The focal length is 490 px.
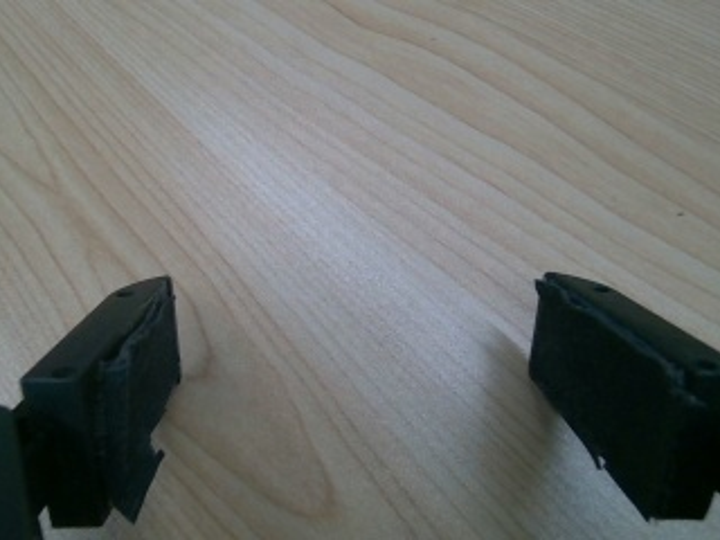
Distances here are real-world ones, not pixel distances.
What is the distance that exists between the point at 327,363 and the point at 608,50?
0.140m

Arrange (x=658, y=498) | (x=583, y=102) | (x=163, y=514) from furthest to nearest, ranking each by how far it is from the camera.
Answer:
(x=583, y=102), (x=163, y=514), (x=658, y=498)

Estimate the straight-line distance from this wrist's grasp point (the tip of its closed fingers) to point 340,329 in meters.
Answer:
0.008

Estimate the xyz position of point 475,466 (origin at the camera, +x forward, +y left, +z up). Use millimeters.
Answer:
(101, -23, -40)

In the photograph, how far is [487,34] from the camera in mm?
167

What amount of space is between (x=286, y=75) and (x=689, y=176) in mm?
118

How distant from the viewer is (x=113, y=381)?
0.062m

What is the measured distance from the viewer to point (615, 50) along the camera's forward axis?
168 mm

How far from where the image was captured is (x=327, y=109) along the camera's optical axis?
0.474 ft

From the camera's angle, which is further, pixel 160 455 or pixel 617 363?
pixel 160 455

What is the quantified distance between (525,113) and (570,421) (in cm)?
9.8

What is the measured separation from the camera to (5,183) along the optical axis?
123 mm

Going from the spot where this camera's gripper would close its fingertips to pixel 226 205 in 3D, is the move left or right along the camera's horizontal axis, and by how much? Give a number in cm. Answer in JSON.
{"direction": "left", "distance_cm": 3.3}

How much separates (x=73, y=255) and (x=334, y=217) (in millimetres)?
66

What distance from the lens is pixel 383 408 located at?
10.5cm

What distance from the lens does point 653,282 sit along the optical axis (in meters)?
0.125

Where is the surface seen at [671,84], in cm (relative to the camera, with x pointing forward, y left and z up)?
(16.1, -9.6, 5.8)

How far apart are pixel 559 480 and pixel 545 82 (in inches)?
4.58

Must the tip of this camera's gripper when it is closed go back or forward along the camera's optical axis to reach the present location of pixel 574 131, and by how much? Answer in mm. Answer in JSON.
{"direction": "forward", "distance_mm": 35}

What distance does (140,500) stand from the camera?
0.238 ft

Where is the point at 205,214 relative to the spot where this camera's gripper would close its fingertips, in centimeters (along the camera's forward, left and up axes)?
(1.1, 3.8, 2.1)

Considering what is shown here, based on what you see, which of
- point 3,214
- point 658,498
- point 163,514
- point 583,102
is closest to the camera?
point 658,498

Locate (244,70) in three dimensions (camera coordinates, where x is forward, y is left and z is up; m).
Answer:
(0.150, 0.036, 0.062)

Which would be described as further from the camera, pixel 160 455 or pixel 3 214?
pixel 3 214

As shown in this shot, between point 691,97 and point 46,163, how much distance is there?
0.627ft

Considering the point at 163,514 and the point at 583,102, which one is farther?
the point at 583,102

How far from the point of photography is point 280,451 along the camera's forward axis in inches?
3.88
